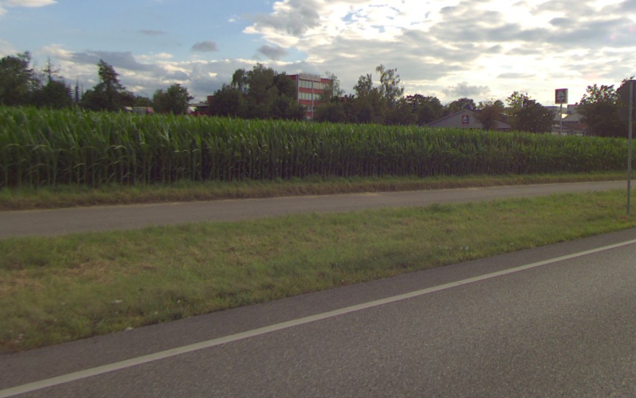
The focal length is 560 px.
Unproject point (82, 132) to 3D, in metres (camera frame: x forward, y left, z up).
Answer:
(14.60, 5.93, 1.65)

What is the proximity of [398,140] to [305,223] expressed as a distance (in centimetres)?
920

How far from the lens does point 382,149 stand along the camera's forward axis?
1861 centimetres

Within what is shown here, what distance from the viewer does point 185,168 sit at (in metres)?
14.9

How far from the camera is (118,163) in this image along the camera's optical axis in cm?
1409

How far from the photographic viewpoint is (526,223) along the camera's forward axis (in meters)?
11.1

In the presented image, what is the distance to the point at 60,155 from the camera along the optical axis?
43.9 feet

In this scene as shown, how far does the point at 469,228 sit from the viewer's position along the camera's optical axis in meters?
10.6

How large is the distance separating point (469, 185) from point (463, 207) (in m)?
6.27

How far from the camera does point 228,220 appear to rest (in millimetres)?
10866

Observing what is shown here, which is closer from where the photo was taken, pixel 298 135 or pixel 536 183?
pixel 298 135

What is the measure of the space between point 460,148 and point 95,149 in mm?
13953

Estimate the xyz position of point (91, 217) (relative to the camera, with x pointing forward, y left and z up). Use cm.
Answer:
(1118, 431, -31)

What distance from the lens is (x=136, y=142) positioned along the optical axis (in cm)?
1470

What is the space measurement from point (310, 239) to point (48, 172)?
6.88 meters

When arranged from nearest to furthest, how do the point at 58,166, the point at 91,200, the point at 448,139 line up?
the point at 91,200 → the point at 58,166 → the point at 448,139

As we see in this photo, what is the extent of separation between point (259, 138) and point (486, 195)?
7294 millimetres

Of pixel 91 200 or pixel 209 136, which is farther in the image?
pixel 209 136

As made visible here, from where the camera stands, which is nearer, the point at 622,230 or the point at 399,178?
the point at 622,230

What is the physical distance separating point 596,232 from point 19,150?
39.8 ft

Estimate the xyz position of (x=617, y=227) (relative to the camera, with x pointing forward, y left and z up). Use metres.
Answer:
(10.27, -5.71, -0.54)

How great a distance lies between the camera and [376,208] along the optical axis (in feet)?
41.7

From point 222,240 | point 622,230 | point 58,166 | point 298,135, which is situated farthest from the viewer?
point 298,135
